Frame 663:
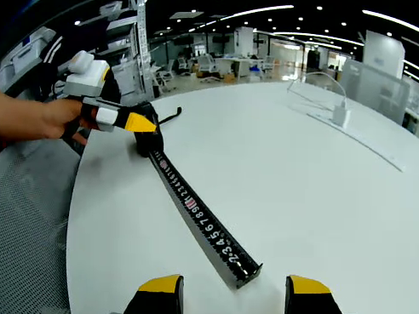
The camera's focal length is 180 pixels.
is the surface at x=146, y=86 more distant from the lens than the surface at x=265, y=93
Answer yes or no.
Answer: yes
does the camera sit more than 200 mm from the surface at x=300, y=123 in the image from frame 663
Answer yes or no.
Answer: yes
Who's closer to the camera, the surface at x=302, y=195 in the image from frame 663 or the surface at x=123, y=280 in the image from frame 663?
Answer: the surface at x=123, y=280 in the image from frame 663
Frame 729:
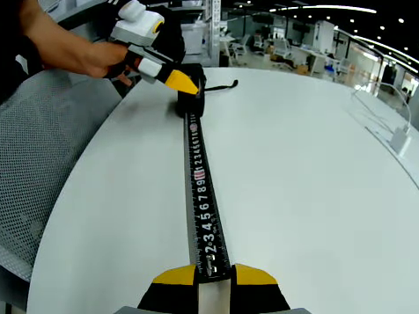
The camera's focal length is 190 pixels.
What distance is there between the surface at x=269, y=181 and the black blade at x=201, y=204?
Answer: 84 mm
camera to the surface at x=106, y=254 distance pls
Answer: 126 mm
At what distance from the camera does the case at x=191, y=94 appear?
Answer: 279 mm
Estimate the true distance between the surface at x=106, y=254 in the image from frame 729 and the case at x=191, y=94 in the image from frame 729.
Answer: 244 mm
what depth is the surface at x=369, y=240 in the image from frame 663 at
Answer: 127 mm
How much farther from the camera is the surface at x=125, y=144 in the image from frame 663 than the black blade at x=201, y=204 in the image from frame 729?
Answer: 195 mm
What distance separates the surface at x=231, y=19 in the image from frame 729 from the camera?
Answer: 4370 mm
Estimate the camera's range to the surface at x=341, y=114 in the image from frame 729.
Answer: 368 mm
